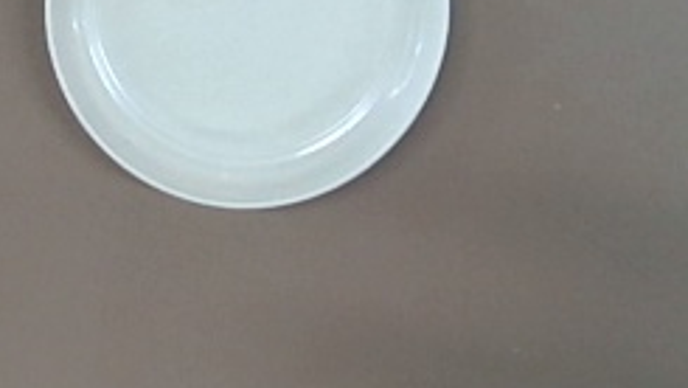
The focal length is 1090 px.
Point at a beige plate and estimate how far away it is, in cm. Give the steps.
Location: (248, 4)
Endpoints: (43, 8), (450, 8)
Span in pixels = 450 - 43 = 407 px
Real span ~ 20.1 cm
Depth = focal length * real span / span in pixels = 1090 * 20.1 / 407 = 53.8 cm
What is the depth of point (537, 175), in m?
0.578
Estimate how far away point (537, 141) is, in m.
0.574
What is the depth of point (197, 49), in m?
0.562
